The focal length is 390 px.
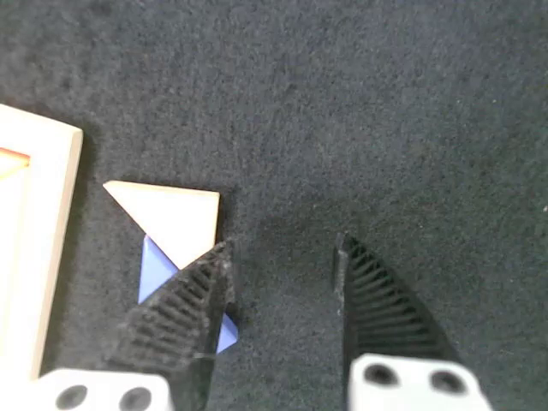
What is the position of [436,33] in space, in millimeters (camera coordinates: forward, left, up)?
(120, -51, 51)

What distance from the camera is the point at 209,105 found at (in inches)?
4.80

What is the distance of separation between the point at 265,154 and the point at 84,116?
5.7 centimetres

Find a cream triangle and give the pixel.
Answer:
[175,213]

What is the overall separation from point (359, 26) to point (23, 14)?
3.87 inches

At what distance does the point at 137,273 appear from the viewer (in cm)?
13.5

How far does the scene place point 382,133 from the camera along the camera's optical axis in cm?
12.7

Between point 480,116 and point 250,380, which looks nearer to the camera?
point 480,116

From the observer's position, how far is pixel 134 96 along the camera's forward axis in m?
0.120

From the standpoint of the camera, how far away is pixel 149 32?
0.115 metres

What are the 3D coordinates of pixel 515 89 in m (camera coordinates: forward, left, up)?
(0.125, -0.079, 0.035)

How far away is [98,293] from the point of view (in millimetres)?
137

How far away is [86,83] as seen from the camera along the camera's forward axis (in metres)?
0.118

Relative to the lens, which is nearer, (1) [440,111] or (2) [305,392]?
(1) [440,111]

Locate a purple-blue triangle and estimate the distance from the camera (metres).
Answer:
(157, 272), 0.126 metres

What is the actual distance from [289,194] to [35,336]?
0.100m

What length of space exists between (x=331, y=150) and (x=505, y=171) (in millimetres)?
60

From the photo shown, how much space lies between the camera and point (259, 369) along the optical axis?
0.148 metres
